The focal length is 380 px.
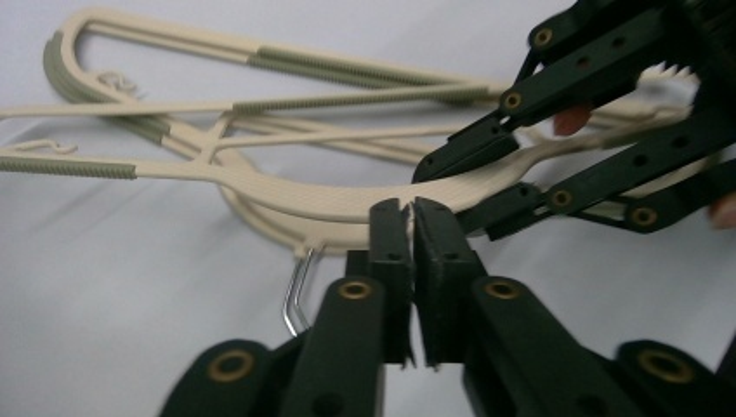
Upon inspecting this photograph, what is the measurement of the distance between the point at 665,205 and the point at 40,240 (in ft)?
0.884

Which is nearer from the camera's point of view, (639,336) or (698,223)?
(639,336)

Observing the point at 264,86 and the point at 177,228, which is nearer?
the point at 177,228

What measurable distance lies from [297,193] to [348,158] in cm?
9.7

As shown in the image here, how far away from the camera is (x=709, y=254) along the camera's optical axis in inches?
7.68

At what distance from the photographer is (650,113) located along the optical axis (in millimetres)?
231

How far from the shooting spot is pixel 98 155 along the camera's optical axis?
0.216m

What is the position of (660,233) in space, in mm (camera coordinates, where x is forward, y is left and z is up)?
(200, -158, -14)

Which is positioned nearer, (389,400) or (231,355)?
(231,355)

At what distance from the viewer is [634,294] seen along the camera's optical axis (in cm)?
18.5

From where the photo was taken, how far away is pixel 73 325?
0.175m

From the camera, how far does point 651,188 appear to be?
114 mm

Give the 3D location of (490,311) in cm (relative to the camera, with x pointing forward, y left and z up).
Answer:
(6.5, -2.1, -1.8)

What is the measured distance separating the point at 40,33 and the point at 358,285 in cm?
31.9

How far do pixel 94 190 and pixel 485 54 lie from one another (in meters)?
0.256

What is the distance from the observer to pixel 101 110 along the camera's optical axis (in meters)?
0.221

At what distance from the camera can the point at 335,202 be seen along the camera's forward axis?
0.121 m

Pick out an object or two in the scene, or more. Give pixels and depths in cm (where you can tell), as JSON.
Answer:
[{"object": "hanger", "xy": [287, 185]}, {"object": "metal hook", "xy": [297, 296], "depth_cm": 18.2}]
